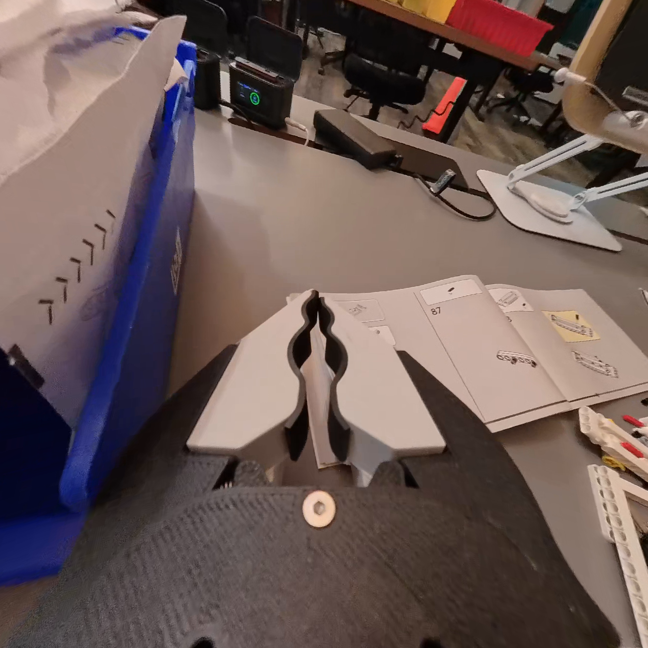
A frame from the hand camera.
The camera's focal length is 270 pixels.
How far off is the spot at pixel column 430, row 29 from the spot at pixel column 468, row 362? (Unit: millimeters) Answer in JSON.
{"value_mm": 1602}

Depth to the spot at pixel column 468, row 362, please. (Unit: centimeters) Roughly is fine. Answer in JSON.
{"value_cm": 20}

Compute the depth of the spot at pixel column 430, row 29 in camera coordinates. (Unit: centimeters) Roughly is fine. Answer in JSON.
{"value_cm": 113}

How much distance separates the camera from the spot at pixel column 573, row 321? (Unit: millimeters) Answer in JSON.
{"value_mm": 297}

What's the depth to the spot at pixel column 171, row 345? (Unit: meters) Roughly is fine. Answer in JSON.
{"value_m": 0.17}

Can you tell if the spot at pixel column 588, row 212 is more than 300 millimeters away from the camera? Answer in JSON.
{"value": true}

